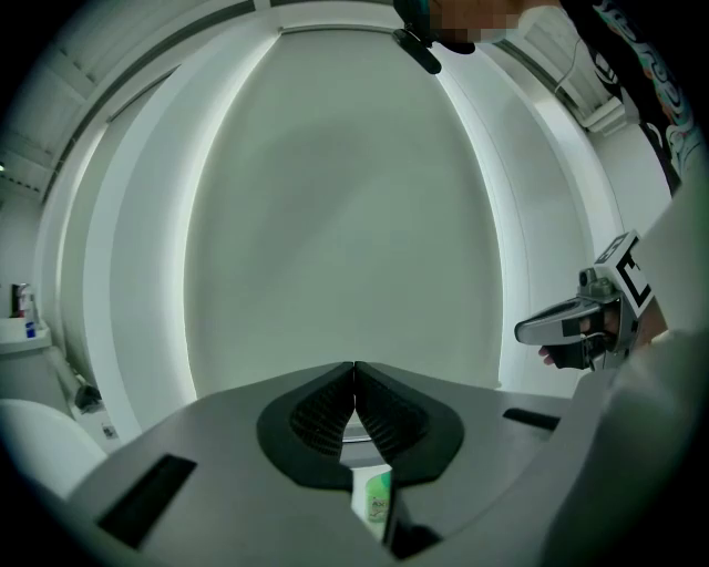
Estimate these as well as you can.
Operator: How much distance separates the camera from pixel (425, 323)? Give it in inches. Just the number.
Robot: 12.7
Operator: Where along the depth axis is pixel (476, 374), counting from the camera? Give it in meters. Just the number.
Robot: 0.337
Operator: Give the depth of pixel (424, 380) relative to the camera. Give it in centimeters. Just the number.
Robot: 7.8
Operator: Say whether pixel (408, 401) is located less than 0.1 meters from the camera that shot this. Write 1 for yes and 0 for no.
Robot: 1
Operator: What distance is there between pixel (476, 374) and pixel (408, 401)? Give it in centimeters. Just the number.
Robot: 43.7
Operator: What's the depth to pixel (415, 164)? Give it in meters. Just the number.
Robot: 0.331
